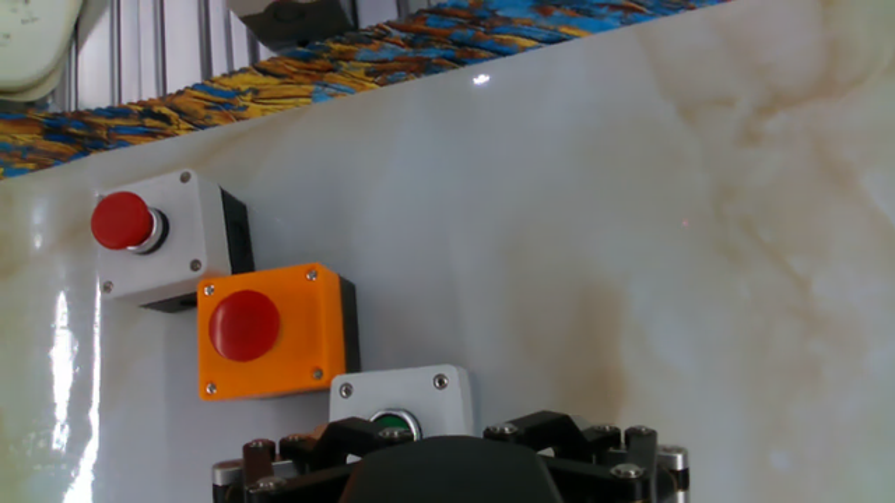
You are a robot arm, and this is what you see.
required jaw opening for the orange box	10cm
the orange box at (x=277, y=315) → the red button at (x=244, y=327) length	2cm
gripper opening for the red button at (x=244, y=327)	4cm
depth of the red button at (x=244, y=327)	35cm
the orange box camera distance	35cm
